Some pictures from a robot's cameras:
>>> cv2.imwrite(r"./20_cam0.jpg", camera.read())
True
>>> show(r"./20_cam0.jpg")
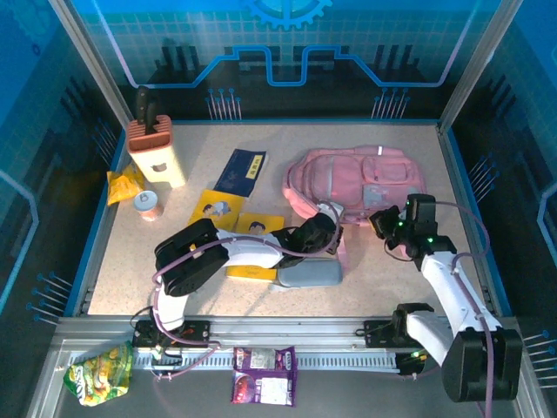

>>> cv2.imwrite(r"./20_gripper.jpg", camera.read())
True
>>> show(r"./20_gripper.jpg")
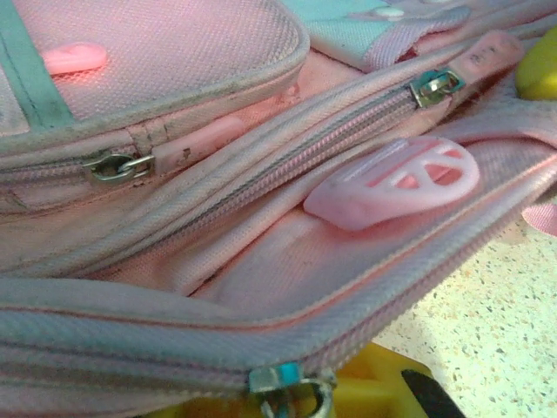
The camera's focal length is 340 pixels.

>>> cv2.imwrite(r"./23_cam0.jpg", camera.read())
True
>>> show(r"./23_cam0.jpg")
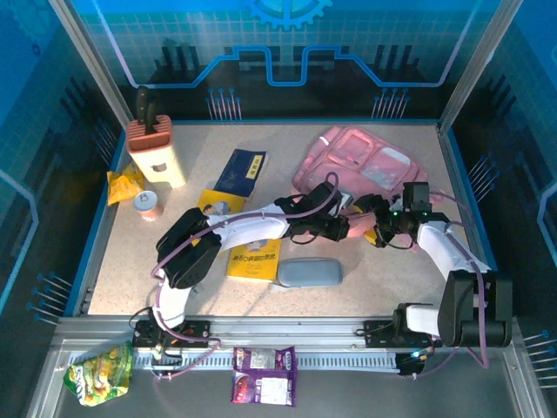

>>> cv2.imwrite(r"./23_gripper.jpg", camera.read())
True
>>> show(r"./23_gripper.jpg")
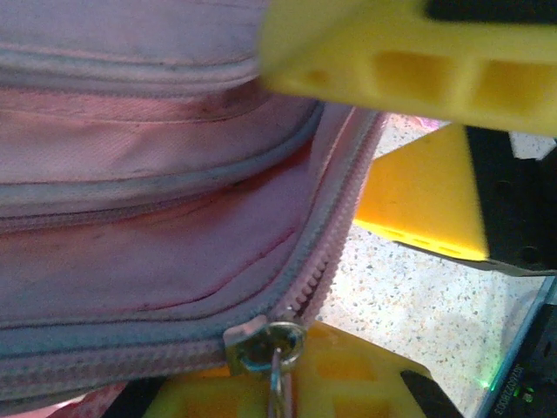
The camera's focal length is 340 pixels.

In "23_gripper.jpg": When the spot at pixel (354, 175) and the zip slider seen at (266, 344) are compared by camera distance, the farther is the spot at pixel (354, 175).
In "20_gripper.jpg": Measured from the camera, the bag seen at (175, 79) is 11 cm away.
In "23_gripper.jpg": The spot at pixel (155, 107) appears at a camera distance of 12 cm.
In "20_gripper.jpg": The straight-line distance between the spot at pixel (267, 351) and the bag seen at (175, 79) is 9 cm.
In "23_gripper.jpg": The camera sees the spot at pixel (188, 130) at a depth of 12 cm.
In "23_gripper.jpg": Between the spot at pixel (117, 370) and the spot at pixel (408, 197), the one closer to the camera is the spot at pixel (117, 370).
